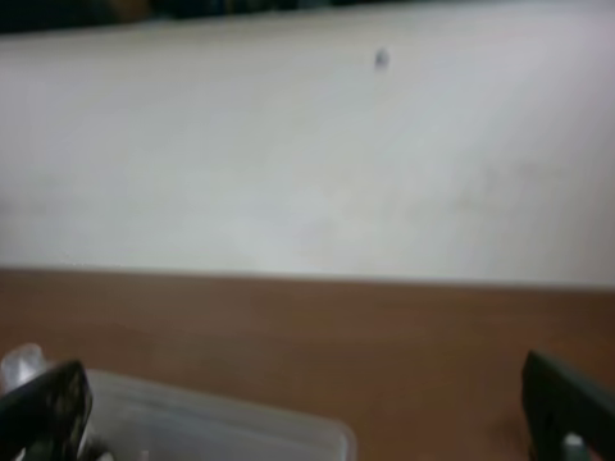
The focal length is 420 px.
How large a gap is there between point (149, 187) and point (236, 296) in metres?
0.224

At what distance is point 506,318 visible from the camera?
0.584 meters

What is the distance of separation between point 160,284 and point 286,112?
0.351m

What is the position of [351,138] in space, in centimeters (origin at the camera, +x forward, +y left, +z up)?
(58.4, -6.1, 12.8)

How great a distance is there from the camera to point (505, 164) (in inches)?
22.64

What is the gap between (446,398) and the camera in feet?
1.527

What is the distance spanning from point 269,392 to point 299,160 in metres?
0.318

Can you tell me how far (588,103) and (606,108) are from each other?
0.023 metres

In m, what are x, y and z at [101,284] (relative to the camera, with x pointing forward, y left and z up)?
(0.689, 0.350, -0.093)

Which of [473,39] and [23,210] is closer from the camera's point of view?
[473,39]

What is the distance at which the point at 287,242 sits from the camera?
0.671 metres

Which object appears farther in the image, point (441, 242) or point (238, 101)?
point (441, 242)

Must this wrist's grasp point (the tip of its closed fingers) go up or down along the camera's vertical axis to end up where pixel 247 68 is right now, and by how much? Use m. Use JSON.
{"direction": "up", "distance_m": 0.254}

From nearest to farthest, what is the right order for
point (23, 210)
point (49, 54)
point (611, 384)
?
point (611, 384) → point (49, 54) → point (23, 210)

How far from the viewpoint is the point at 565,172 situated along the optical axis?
571 mm

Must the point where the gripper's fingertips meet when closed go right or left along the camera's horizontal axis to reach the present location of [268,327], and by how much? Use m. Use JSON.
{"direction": "left", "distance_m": 0.051}

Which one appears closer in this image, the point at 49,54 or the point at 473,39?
the point at 473,39

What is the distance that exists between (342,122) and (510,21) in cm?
23.0

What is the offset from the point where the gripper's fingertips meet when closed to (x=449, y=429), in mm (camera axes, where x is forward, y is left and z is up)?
(336, -149, -169)

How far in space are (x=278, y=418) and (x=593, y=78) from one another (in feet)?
1.749

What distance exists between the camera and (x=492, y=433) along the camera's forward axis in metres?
0.425

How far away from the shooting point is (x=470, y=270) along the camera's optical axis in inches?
25.71

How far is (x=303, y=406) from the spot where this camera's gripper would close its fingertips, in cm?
39.8

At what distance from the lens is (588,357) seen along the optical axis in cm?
51.5

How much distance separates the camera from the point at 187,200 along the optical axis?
25.90 inches

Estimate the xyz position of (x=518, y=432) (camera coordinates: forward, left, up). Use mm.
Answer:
(426, -212, -204)

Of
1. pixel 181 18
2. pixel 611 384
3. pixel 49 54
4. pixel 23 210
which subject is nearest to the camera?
pixel 611 384
